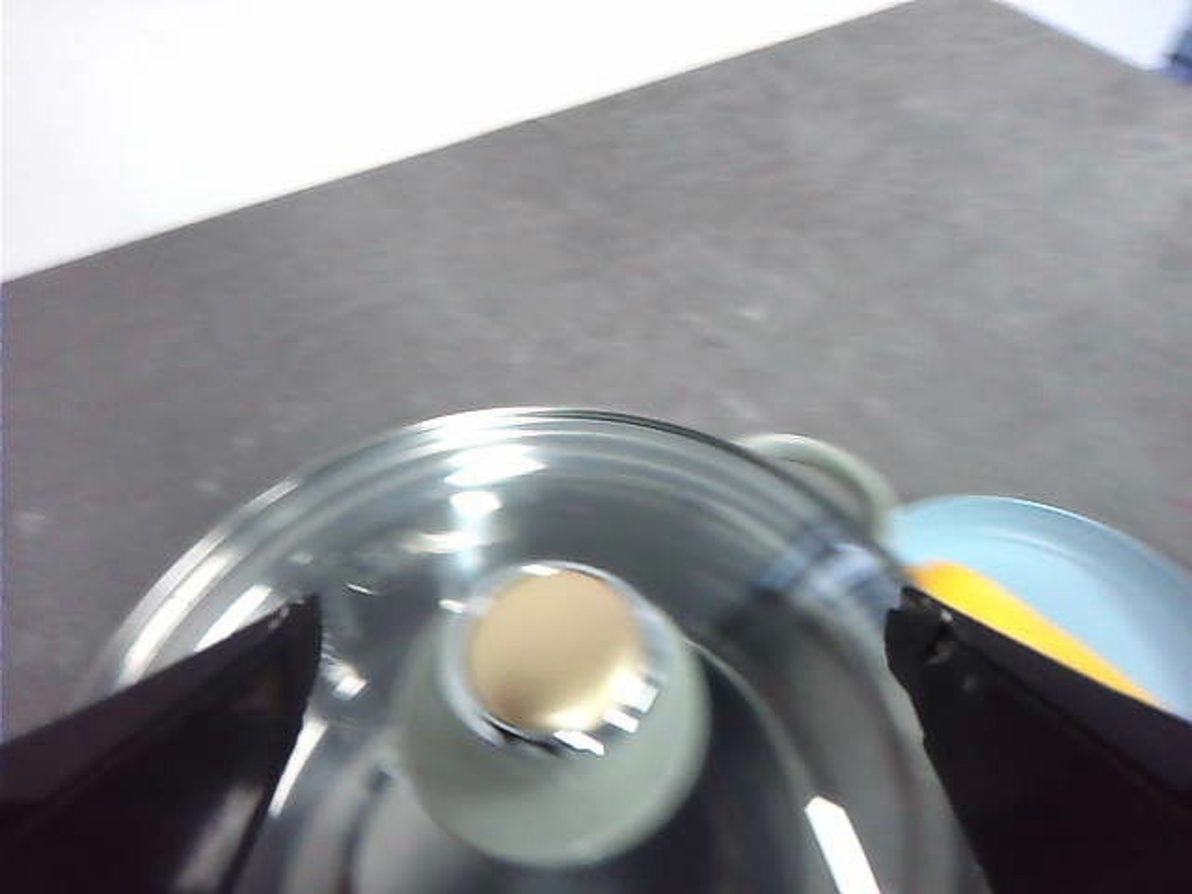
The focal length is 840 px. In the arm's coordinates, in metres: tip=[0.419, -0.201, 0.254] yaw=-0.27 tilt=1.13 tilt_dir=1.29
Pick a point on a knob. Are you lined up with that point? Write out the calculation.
Knob: pixel (555, 650)
Spot straight below the gripper: (602, 781)
Offset right in the picture ≈ -0.011 m
Offset up in the picture ≈ 0.020 m
Picture right, in the arm's axes = (cos(yaw), sin(yaw)) = (cos(-0.27), sin(-0.27)) = (0.964, -0.267)
Picture up, in the arm's axes = (-sin(yaw), cos(yaw)) = (0.267, 0.964)
Move = offset right * picture right + offset up * picture up = -0.011 * (0.964, -0.267) + 0.020 * (0.267, 0.964) = (-0.005, 0.022) m
Goal = tip + move = (0.419, -0.201) + (-0.005, 0.022) = (0.414, -0.179) m
Length of the move = sqrt((-0.005)^2 + 0.022^2) = 0.023 m
Lined up (within 0.02 m)? 0.023 >= 0.02, so no
